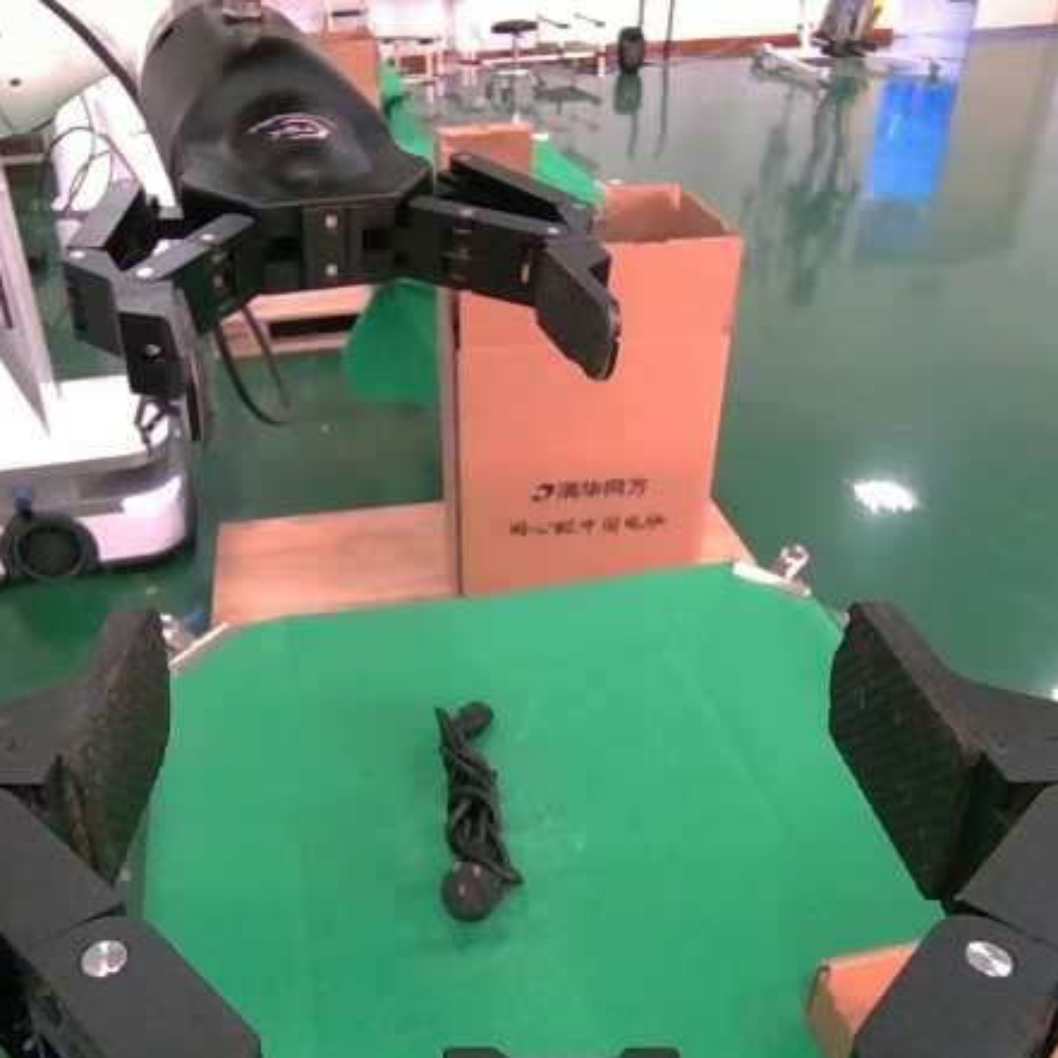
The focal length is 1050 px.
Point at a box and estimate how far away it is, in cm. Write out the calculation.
Location: (578, 453)
Opposite edges: (443, 393), (723, 385)
Size in the image = √((723 − 443)² + (393 − 385)²) = 280 px
Actual size ≈ 40.6 cm
Depth = focal length × actual size ÷ size in the image = 1050 × 40.6 ÷ 280 = 152.2 cm
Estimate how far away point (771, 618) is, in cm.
94.2
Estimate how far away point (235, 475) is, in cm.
264.4
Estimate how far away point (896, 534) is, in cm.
213.7
